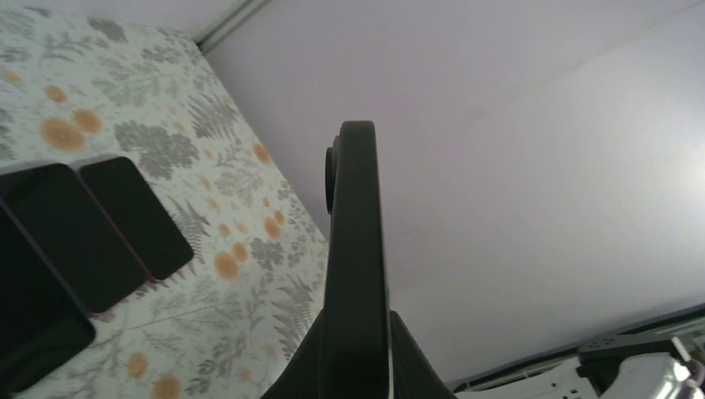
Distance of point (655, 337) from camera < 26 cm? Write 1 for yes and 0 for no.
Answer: 0
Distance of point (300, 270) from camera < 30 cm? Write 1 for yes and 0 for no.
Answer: 0
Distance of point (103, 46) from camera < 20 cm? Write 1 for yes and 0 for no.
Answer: 0
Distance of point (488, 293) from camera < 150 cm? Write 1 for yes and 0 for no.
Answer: 1
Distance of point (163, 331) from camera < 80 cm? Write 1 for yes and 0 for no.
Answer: 1
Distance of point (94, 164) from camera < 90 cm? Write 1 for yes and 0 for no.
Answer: 1
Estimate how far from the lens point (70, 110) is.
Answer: 40.0 cm
